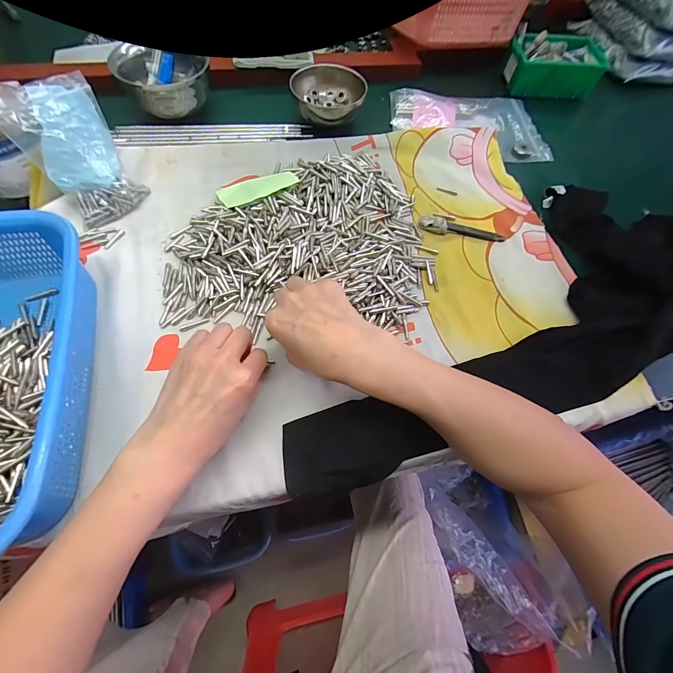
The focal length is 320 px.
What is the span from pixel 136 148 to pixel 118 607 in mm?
916

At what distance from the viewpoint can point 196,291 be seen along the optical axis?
13.57 inches

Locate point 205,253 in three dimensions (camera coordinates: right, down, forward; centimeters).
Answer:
(-14.6, -9.3, 36.0)

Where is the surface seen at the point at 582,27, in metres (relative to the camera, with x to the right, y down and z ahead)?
(0.467, -0.587, 0.615)

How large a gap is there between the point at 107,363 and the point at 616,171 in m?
1.167

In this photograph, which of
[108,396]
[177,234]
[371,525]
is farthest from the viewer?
[371,525]

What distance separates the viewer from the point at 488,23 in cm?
49.6

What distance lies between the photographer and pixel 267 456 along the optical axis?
27.9 cm

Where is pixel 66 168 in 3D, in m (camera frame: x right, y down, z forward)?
(-0.289, -0.180, 0.347)

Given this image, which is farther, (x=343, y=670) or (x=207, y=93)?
(x=207, y=93)

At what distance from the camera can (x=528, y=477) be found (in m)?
0.236

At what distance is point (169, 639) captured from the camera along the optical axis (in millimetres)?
585

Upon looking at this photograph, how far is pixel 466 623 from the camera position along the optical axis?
2.540 feet

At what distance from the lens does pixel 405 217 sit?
414mm

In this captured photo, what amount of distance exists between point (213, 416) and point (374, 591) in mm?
394

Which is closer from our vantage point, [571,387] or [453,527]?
[571,387]

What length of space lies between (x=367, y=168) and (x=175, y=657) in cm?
87.4

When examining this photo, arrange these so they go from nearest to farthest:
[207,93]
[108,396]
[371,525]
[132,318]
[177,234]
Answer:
1. [108,396]
2. [132,318]
3. [177,234]
4. [207,93]
5. [371,525]

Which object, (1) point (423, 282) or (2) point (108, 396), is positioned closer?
(2) point (108, 396)

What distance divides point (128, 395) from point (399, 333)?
0.264 meters

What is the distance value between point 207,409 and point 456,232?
0.344 m

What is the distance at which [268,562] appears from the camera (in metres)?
0.830

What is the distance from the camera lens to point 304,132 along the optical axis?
1.565ft
